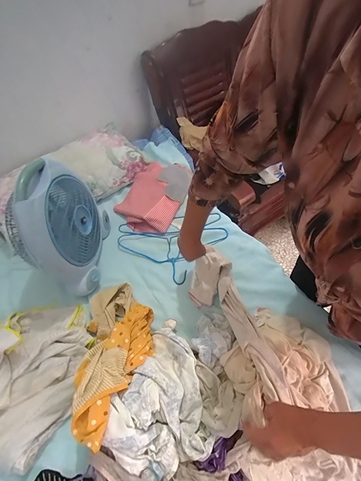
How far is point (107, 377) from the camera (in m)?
0.572
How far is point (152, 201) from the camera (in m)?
0.957
